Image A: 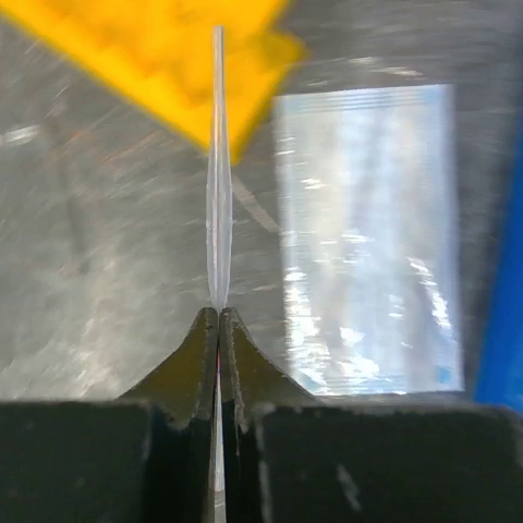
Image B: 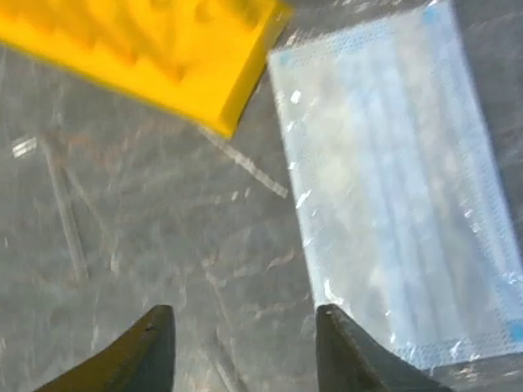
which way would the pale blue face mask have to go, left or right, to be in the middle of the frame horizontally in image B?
Left
